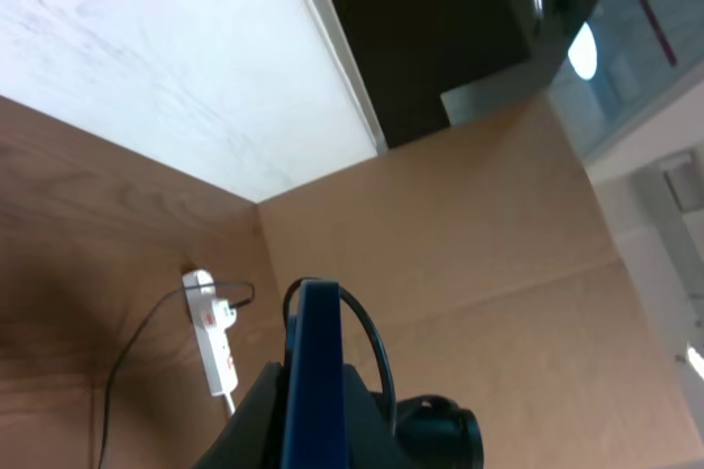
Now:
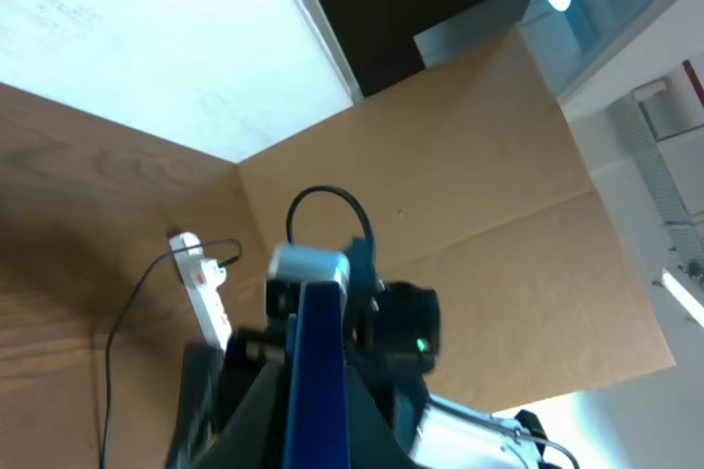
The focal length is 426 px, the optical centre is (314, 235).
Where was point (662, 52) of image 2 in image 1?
[688, 126]
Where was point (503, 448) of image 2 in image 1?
out of view
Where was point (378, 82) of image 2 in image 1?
[403, 135]
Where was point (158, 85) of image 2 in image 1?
[189, 124]
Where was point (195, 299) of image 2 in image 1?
[202, 340]
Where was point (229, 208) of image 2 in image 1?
[245, 247]
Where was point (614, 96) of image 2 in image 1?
[638, 164]
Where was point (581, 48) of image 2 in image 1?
[606, 115]
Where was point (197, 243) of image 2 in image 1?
[211, 282]
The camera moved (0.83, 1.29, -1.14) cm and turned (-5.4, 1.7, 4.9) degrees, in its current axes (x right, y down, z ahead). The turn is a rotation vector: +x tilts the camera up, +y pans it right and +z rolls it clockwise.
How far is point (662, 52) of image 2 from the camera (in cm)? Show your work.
Match in image 1: (688, 126)
Lens distortion: small
With the camera's turn undone = (688, 126) rotated by (5.4, -1.7, -4.9) degrees = (665, 54)
Shift in x = 665 - 662 = 3 px, too small to triangulate
Estimated depth: about 217.0 cm
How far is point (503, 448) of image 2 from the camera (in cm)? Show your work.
Match in image 1: out of view, so can't triangulate
Estimated depth: about 36.8 cm
